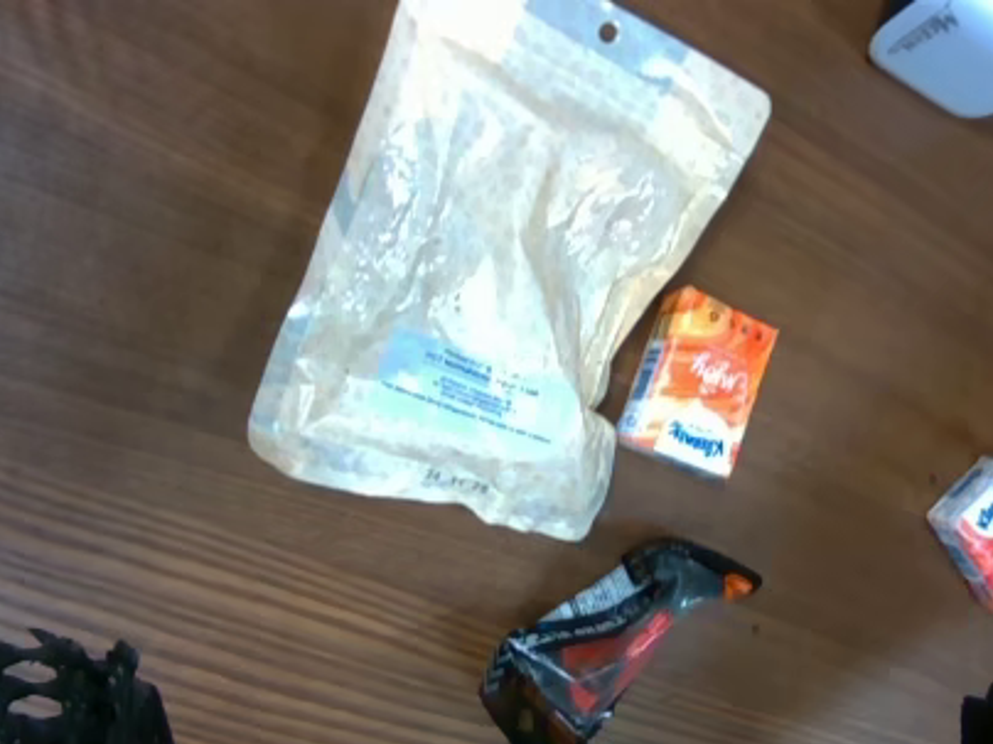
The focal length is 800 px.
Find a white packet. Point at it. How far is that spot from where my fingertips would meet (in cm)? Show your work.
Where the fingertips would meet: at (570, 726), depth ≈ 9.5 cm
White packet: at (551, 151), depth ≈ 32.2 cm
Ahead = object depth - fingertip depth = 32.2 - 9.5 = 22.7 cm
Right of the fingertips ≈ -1.0 cm
Down from the fingertips ≈ -15.2 cm
Distance = sqrt(ahead^2 + right^2 + down^2) = sqrt(22.7^2 + (-1.0)^2 + (-15.2)^2) = 27.3 cm
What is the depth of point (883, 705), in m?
0.440
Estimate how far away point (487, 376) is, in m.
0.315
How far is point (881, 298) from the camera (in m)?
0.426
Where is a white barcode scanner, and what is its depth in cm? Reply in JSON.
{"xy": [977, 50], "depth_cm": 38.7}
